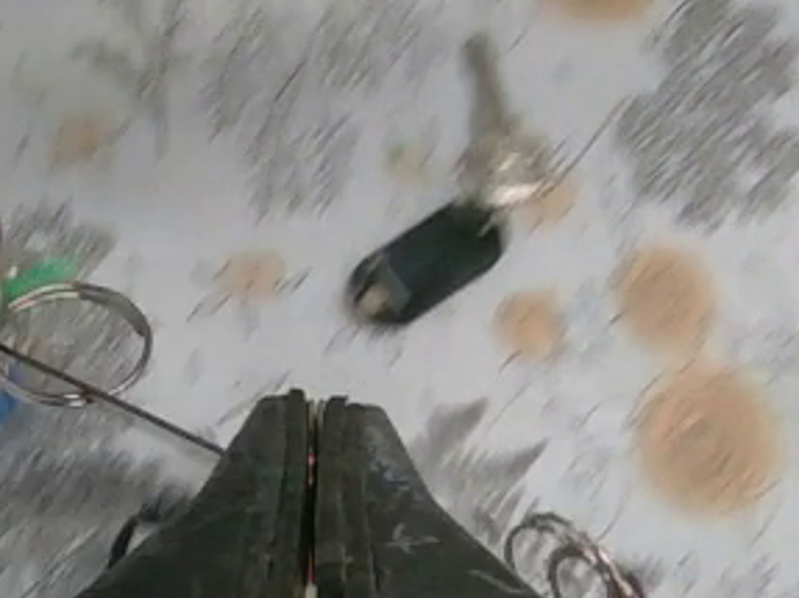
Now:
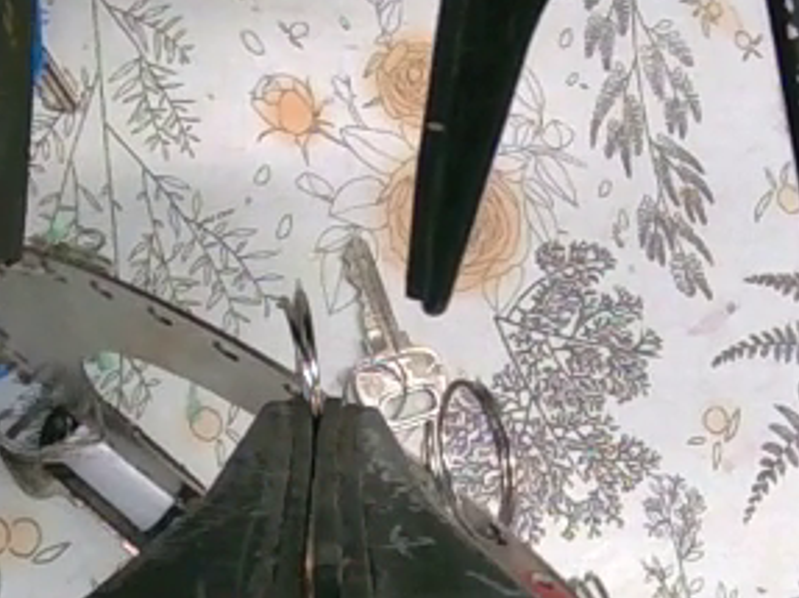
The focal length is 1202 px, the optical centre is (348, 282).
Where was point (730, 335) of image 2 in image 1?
out of view
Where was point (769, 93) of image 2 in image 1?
out of view
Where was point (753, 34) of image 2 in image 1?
out of view
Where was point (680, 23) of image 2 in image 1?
out of view
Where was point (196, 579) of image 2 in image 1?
on the gripper
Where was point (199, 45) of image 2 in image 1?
out of view
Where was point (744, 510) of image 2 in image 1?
out of view
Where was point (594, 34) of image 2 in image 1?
out of view
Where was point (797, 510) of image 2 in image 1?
out of view
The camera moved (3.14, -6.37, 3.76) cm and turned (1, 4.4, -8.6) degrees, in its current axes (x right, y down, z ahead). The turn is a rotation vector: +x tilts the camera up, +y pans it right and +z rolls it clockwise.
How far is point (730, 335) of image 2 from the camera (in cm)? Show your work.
Match in image 1: out of view, so can't triangulate
Depth ≈ 33.8 cm
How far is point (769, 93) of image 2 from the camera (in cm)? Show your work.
Match in image 1: out of view, so can't triangulate
Depth ≈ 36.3 cm
